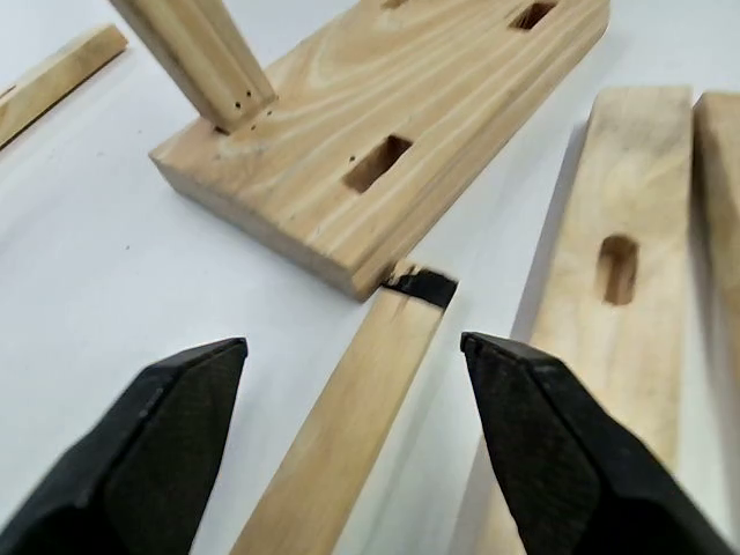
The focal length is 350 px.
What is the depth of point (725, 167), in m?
0.121
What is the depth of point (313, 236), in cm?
13.0
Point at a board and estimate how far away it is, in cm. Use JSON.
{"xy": [298, 517], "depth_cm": 9.4}
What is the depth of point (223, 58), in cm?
15.1
